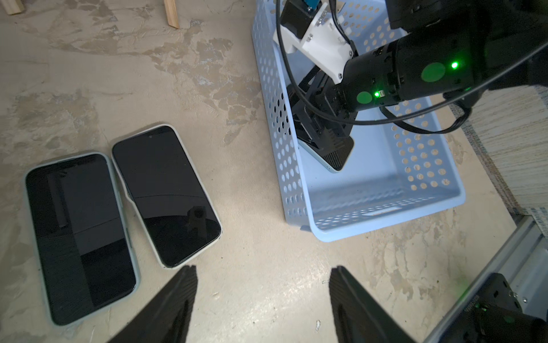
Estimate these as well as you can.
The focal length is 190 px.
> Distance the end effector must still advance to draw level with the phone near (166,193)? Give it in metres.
0.119
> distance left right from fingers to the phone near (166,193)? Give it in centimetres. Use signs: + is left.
11.2
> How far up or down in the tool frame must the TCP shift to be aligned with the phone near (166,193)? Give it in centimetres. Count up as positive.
-3.6
